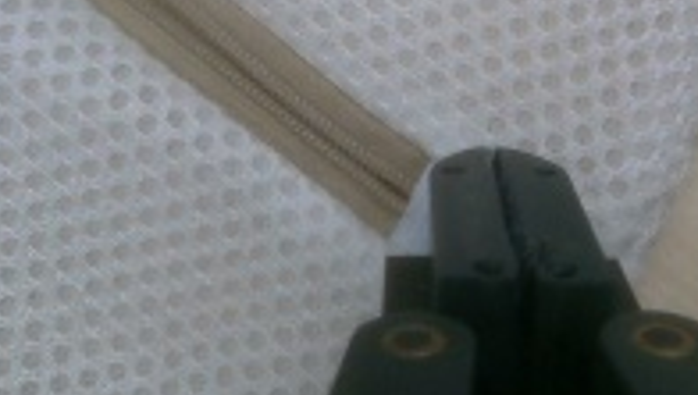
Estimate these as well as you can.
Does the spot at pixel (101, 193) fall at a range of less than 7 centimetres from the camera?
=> No.
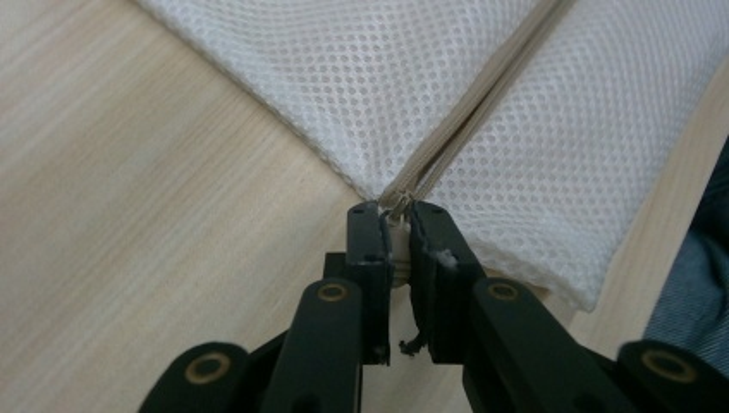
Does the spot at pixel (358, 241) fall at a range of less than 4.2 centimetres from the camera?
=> No.
